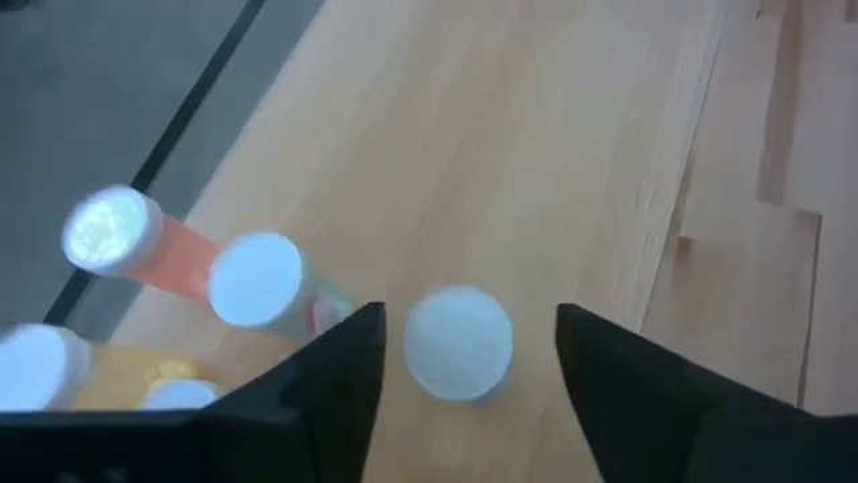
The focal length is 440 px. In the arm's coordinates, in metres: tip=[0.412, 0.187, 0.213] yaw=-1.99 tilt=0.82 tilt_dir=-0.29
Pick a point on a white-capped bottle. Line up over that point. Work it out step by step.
White-capped bottle: at (457, 341)
Where the gripper would land: (472, 321)
Error right in the picture ≈ -0.003 m
Error up in the picture ≈ -0.007 m
Picture right, in the arm's axes = (cos(yaw), sin(yaw)) = (cos(-1.99), sin(-1.99)) = (-0.407, -0.913)
Picture up, in the arm's axes = (-sin(yaw), cos(yaw)) = (0.913, -0.407)
Move = error right × picture right + error up × picture up = -0.003 × (-0.407, -0.913) + (-0.007) × (0.913, -0.407) = (-0.005, 0.006) m
Target = tip + move = (0.412, 0.187) + (-0.005, 0.006) = (0.407, 0.193) m
Length of the move = √((-0.005)² + 0.006²) = 0.008 m
Already lined up (within 0.02 m)? 0.008 < 0.02, so yes
